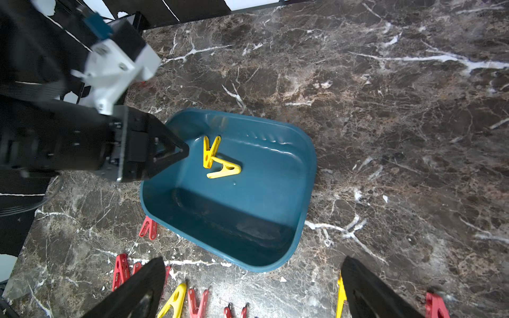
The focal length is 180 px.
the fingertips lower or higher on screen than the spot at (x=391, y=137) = Lower.
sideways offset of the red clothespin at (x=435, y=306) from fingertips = Right by 7.3 inches.
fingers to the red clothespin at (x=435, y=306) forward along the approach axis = 1.6 inches.
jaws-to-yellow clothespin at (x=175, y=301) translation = Left by 4.5 inches; down by 8.0 inches; forward by 3.5 inches.
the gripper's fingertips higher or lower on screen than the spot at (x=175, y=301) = Higher.
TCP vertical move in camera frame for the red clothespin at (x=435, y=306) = Down.
